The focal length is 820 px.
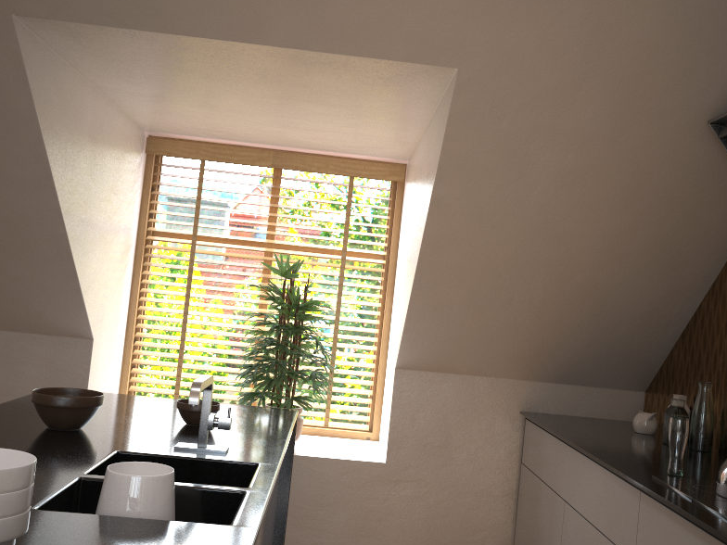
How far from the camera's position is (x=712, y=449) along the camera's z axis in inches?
130

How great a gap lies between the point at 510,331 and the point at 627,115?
1267 mm

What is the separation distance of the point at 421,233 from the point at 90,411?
59.1 inches

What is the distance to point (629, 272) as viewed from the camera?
3.42 m

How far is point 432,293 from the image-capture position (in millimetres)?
3586

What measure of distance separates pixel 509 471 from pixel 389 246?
1.43 metres

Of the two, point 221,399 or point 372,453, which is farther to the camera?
point 221,399

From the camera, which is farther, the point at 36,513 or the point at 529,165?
the point at 529,165

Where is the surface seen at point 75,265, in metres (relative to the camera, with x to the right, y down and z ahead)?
(-1.24, -0.03, 3.59)

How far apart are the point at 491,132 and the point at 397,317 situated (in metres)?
1.52

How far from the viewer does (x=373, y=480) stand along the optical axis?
4.00m

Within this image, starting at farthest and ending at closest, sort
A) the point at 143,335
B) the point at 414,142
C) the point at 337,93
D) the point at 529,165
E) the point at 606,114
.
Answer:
the point at 143,335 → the point at 414,142 → the point at 337,93 → the point at 529,165 → the point at 606,114

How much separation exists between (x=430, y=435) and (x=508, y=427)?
1.27ft

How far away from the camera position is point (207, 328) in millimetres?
4669

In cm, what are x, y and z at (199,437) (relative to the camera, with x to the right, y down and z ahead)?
(-47, 47, 238)

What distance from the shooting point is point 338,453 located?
413cm

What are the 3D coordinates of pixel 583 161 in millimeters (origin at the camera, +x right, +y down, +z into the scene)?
(808, -407, 2983)

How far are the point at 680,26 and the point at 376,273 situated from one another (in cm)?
248

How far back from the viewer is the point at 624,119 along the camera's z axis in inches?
111

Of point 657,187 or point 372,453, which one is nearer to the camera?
point 657,187

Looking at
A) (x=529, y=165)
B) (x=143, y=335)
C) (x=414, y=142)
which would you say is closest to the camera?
(x=529, y=165)

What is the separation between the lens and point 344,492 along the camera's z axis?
400cm

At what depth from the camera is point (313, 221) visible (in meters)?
4.71
